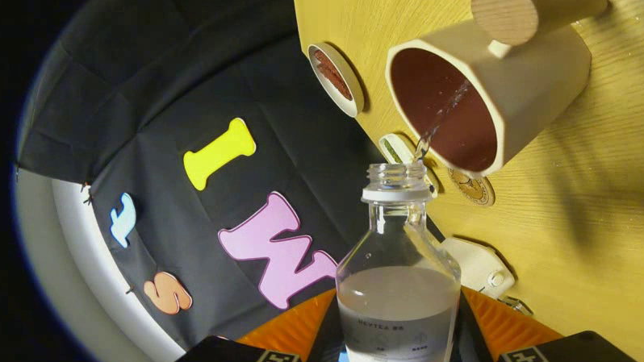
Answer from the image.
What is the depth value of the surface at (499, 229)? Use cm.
32.0 centimetres.
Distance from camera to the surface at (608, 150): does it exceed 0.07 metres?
Yep
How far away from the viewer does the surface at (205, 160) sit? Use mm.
The surface at (205, 160) sits about 898 millimetres away.
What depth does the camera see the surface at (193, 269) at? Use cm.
I'd say 85.6 centimetres.
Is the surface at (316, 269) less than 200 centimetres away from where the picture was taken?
Yep
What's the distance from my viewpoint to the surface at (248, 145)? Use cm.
About 88.0 centimetres from the camera.
